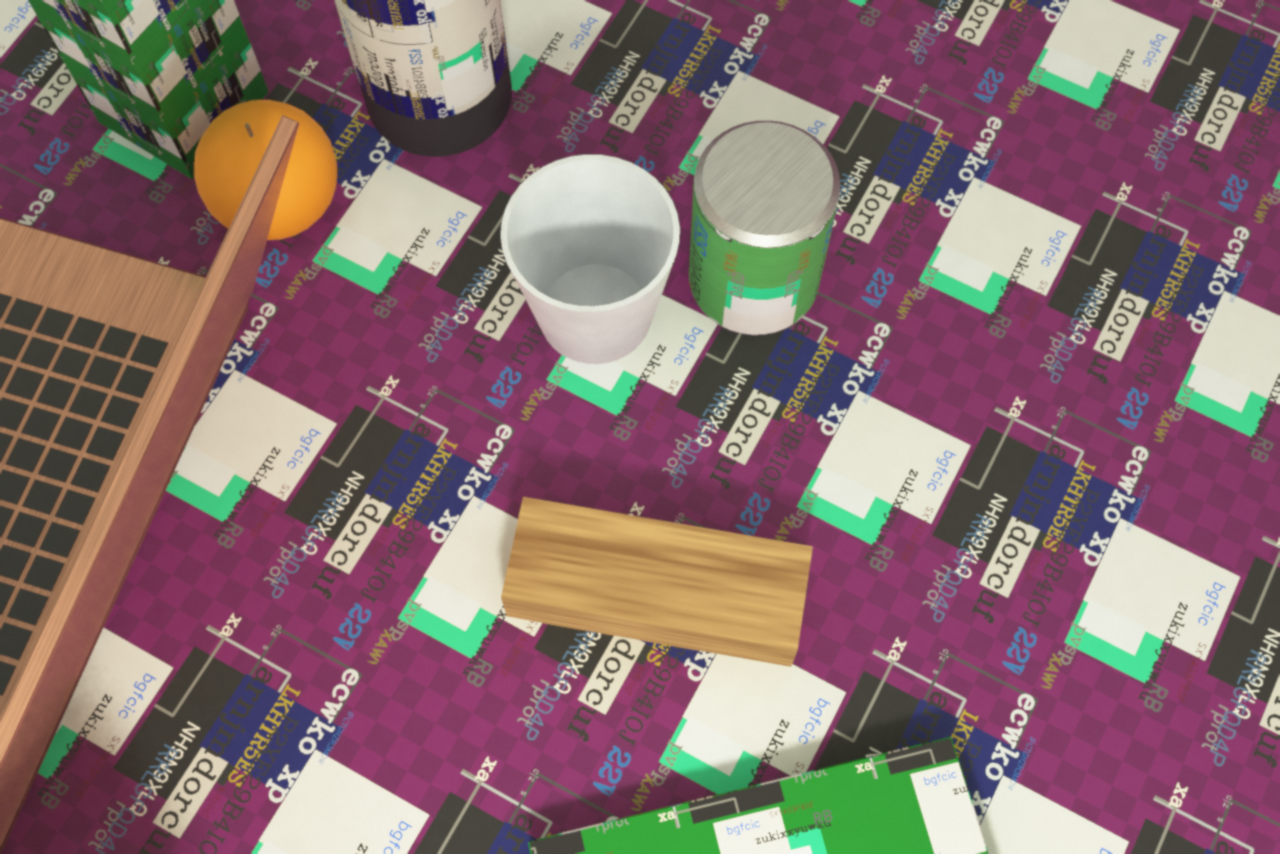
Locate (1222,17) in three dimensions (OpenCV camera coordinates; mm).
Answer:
(357, -251, 958)

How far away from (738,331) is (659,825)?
27.6cm

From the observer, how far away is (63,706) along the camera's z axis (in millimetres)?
787

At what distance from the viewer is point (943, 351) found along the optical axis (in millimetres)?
874

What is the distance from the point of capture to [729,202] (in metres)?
0.784

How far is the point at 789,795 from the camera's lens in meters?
0.759

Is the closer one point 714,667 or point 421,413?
point 714,667

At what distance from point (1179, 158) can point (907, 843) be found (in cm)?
43.9

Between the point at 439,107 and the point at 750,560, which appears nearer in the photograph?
the point at 750,560

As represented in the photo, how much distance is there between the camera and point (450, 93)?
0.867 m

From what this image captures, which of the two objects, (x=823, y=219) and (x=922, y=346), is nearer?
(x=823, y=219)

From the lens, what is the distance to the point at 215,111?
89.9 centimetres

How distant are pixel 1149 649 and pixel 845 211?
0.974 feet

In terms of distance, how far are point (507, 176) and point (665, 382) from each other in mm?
161

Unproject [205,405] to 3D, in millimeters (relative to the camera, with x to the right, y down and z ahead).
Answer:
(-240, -12, 863)

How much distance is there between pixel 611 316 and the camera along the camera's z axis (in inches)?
31.16

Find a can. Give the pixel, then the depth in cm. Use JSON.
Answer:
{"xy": [761, 225], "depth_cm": 77.9}

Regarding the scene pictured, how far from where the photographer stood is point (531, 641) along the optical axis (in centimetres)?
81.2
